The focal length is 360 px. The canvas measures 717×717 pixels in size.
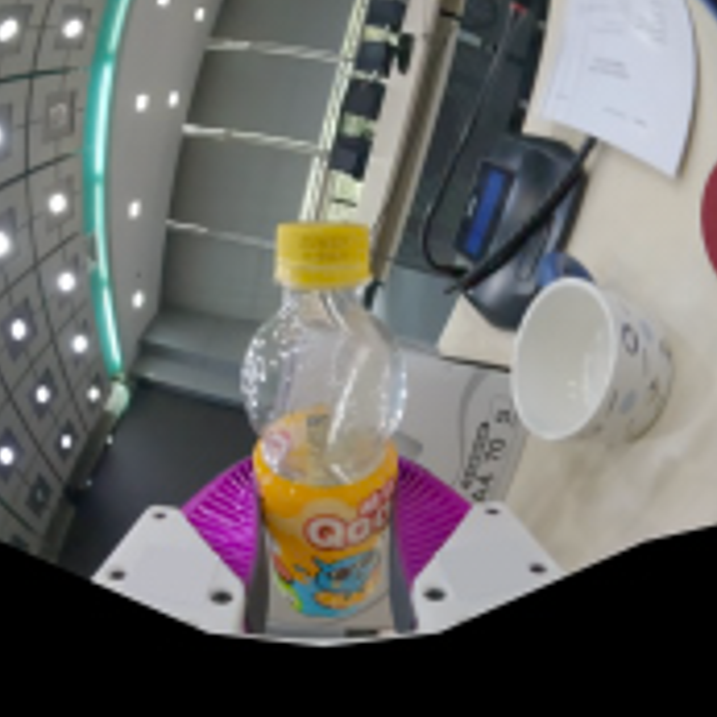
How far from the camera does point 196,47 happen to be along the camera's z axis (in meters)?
2.942

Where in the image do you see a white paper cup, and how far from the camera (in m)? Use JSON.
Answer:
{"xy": [582, 362], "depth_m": 0.236}

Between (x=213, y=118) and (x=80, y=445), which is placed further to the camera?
(x=213, y=118)

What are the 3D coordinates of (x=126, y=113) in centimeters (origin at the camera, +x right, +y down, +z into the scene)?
(-214.8, -225.2, 227.1)

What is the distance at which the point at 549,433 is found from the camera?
18.4 centimetres

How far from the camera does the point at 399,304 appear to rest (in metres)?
3.563

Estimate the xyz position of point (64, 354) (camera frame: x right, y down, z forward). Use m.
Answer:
(-2.698, 0.049, 2.532)

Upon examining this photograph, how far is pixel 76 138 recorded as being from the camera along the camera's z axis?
1770mm

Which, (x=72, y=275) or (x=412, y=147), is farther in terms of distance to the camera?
(x=72, y=275)

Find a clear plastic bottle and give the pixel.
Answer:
(325, 395)

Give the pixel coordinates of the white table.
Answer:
(690,416)

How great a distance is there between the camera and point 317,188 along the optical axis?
441.5 cm

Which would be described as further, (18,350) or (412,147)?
(18,350)

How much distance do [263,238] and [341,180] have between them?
1.354 m

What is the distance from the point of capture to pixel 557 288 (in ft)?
0.638

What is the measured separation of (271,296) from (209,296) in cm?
96.2

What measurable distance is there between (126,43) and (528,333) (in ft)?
11.940

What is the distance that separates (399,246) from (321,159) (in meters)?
3.411

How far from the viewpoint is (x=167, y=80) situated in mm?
2726

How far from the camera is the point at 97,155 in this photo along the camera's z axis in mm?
2208
